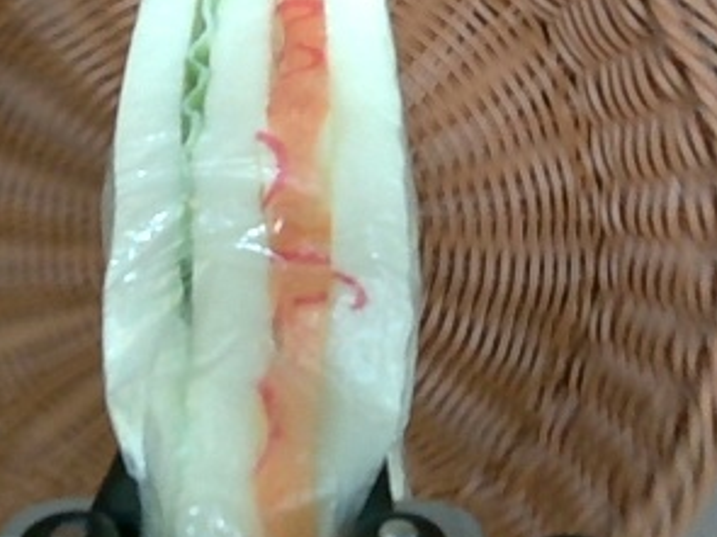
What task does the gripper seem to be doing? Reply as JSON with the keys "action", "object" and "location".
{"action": "picking up or placing", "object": "wrapped sandwich", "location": "wicker basket"}
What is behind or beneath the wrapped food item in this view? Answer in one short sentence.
A brown woven wicker basket is behind the wrapped food.
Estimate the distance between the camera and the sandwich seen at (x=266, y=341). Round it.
about 5in
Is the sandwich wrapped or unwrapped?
Wrapped in clear plastic
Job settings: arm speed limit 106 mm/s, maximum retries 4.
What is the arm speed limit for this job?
106 mm/s
